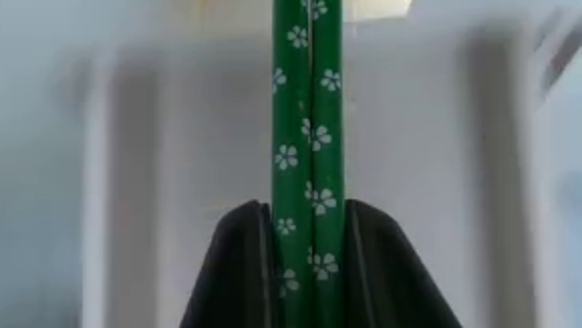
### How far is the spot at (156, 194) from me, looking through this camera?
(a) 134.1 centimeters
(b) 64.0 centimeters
b

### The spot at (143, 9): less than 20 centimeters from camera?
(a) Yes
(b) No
b

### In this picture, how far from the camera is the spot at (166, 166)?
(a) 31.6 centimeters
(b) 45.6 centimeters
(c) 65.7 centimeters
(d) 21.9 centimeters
c

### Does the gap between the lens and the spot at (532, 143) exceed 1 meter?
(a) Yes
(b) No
b

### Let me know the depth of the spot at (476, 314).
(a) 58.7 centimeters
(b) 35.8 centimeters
a

